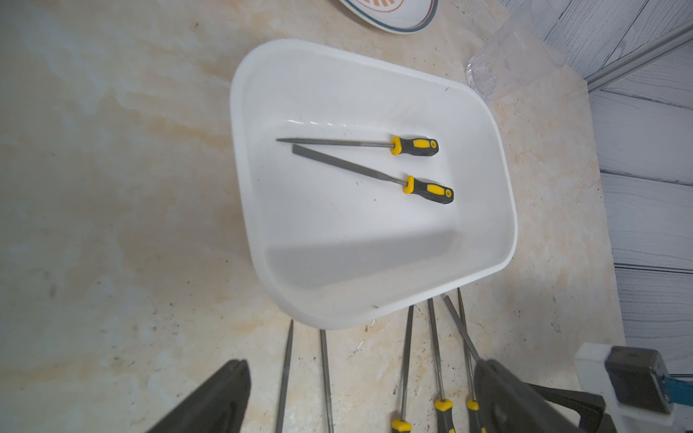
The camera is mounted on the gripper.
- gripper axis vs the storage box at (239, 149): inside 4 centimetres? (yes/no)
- no
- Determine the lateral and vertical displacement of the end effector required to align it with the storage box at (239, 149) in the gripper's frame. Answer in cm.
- The in-plane displacement from the gripper axis to the storage box at (239, 149) amounts to 5 centimetres left and 6 centimetres up.
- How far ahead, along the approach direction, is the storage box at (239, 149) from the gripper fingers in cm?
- To be level with the storage box at (239, 149), the gripper must still advance 6 centimetres.
